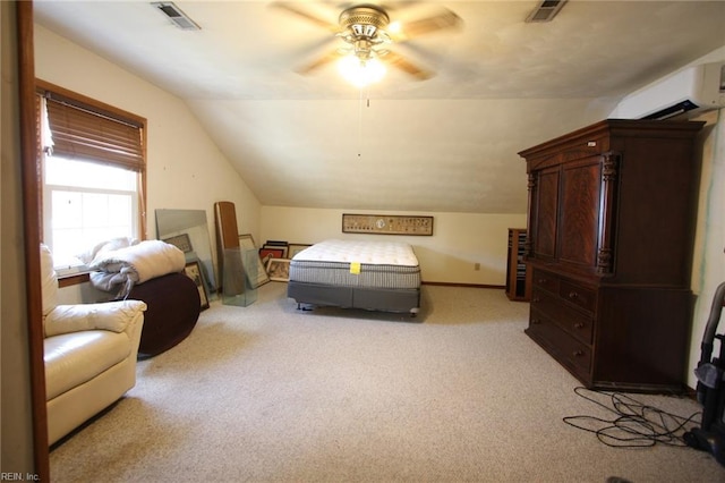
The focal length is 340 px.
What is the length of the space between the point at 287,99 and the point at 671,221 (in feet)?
11.6

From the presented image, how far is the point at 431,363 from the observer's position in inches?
106

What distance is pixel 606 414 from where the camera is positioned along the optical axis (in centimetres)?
207

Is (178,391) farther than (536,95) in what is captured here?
No

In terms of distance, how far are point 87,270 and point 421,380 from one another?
9.19ft

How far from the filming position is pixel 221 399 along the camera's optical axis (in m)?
2.11

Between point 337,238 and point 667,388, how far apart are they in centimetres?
436

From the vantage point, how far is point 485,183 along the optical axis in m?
4.72

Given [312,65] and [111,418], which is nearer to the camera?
[111,418]

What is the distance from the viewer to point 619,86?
9.86 feet

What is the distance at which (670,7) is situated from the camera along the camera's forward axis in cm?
182

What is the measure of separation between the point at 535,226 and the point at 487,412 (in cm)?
187

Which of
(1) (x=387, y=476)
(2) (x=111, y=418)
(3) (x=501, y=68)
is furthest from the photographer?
(3) (x=501, y=68)

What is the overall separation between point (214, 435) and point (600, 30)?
323cm

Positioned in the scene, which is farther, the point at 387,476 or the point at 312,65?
the point at 312,65

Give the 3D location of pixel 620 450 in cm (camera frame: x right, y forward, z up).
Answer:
(134, 175, -108)

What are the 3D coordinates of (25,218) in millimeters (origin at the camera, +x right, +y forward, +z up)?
(-876, 878, 60)

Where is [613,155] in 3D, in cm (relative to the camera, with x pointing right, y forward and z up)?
(166, 224, 57)

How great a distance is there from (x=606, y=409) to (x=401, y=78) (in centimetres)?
289

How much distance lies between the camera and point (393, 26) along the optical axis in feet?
6.91

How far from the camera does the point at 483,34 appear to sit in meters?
2.16

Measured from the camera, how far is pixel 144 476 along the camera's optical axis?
1.49 m

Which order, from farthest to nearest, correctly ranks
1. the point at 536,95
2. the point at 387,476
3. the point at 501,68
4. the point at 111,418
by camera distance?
the point at 536,95
the point at 501,68
the point at 111,418
the point at 387,476
